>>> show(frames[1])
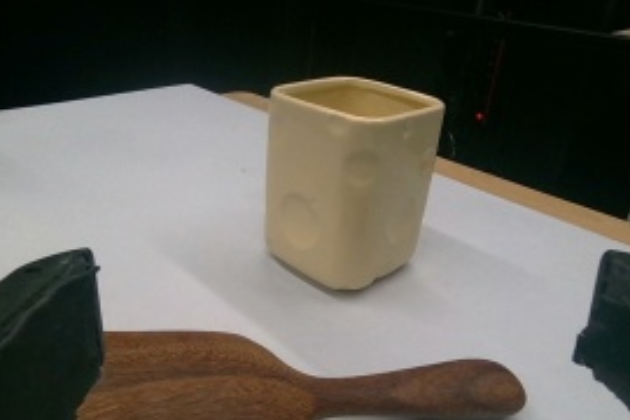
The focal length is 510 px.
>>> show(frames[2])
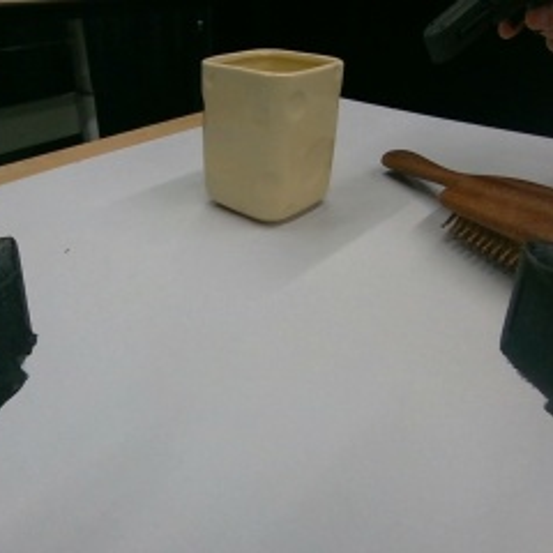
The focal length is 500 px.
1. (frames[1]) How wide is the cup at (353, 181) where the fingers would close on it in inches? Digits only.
3.8
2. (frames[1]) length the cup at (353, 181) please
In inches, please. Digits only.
5.4
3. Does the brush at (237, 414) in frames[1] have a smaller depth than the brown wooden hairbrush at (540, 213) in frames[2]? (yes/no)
Yes
